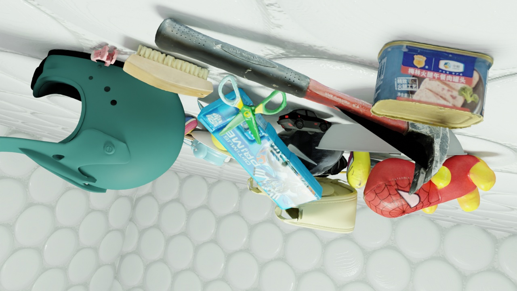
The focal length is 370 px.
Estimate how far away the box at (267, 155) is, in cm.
65.7
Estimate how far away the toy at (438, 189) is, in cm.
67.7
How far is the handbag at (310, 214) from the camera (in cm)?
81.2
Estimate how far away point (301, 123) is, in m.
0.59
